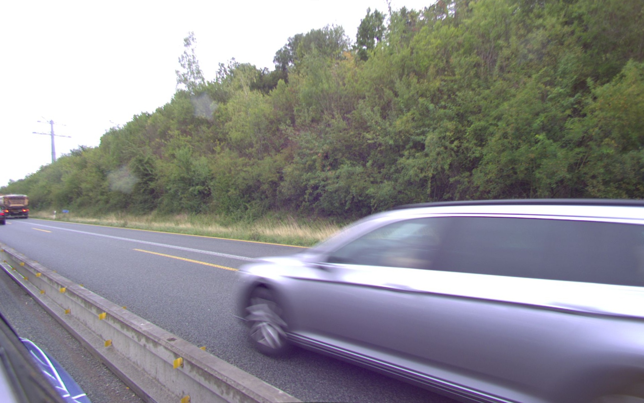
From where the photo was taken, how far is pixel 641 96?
8.79m

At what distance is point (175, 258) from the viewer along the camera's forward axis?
372 inches

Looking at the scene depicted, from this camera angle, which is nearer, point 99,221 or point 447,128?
point 447,128

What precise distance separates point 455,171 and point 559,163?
10.7 ft

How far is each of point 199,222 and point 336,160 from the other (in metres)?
9.93

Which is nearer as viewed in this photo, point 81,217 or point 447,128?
point 447,128

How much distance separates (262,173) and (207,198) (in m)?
8.43

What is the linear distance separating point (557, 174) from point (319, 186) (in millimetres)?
9377

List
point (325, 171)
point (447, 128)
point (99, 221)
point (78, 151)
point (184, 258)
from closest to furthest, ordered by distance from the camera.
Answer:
1. point (184, 258)
2. point (447, 128)
3. point (325, 171)
4. point (99, 221)
5. point (78, 151)

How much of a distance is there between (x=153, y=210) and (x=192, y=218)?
9954 mm

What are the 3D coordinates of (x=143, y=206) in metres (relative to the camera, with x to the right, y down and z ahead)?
(-15.19, 0.47, 29.25)

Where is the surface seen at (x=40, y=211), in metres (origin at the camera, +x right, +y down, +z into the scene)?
(-47.70, 1.80, 57.76)

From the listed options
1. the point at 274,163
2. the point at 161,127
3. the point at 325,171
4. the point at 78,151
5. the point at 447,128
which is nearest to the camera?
the point at 447,128

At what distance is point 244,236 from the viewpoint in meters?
14.9

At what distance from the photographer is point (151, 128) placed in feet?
145

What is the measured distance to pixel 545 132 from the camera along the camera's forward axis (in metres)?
9.76

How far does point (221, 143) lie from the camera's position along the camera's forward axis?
2960 cm

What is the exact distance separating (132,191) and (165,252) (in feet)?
72.8

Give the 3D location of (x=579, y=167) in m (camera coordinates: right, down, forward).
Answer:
(7.63, -0.93, 9.73)

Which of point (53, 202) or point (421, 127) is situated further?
point (53, 202)

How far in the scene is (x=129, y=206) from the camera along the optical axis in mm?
32386

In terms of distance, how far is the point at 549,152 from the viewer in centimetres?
993

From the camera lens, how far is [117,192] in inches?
1317
